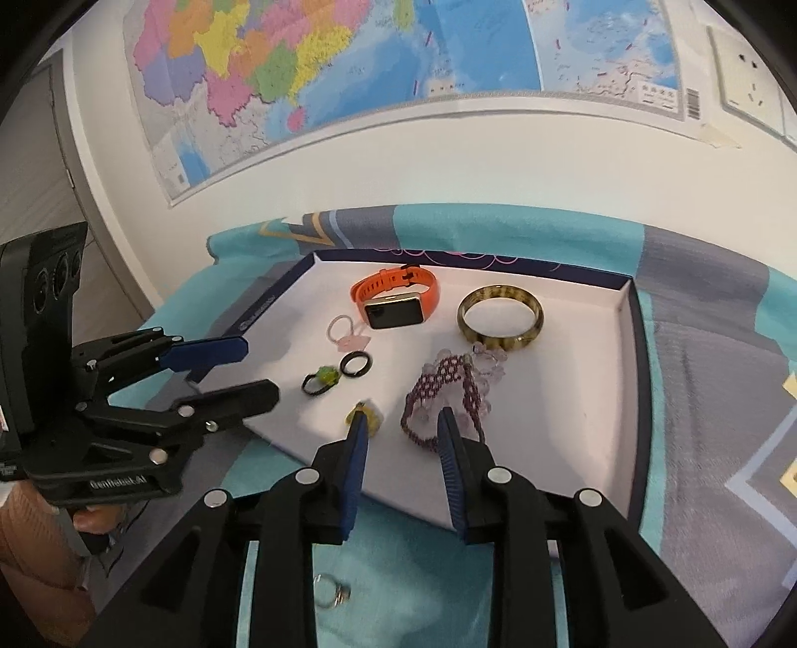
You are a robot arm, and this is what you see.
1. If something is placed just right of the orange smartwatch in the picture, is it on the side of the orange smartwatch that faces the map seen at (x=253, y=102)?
no
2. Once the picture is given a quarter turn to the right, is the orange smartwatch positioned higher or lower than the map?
lower
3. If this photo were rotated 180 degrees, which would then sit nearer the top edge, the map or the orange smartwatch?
the orange smartwatch
